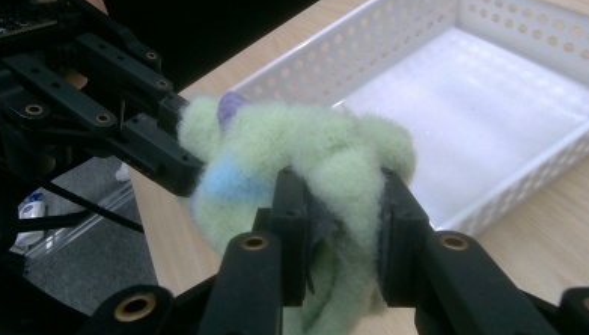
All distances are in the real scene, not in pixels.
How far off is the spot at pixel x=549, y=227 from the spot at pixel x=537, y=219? around 0.8 cm
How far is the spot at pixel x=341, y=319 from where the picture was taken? around 8.2 cm
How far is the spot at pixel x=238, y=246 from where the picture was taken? around 6.4 cm
